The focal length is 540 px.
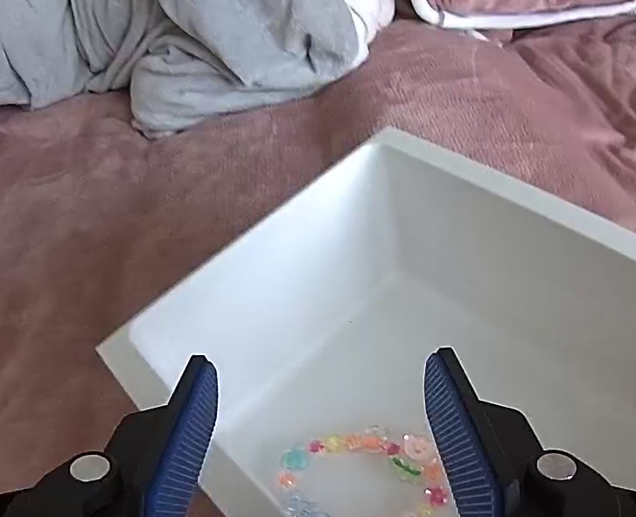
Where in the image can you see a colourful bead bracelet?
(363, 490)

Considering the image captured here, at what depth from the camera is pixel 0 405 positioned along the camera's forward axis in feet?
1.035

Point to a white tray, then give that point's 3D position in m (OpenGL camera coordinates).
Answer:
(617, 280), at (0.124, -0.010, -0.199)

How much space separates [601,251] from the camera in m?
0.198

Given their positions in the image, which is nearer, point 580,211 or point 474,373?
point 580,211

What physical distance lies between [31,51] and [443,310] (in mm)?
588

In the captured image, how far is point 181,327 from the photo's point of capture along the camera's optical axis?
9.18 inches

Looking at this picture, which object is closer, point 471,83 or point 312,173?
point 312,173

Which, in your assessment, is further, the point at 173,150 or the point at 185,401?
the point at 173,150

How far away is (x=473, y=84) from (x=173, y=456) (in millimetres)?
457

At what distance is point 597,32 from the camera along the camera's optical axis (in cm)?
64.5

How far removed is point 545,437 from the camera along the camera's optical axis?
246 millimetres

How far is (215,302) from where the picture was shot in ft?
0.794

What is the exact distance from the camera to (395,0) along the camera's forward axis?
59.9 centimetres

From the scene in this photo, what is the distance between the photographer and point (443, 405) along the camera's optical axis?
0.108 metres

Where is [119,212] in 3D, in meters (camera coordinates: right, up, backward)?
(-0.172, 0.039, -0.444)

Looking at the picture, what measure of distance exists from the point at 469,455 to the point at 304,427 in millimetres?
200

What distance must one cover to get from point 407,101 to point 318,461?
1.016 ft

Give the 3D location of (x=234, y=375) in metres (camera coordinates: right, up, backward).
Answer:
(-0.044, -0.062, -0.277)
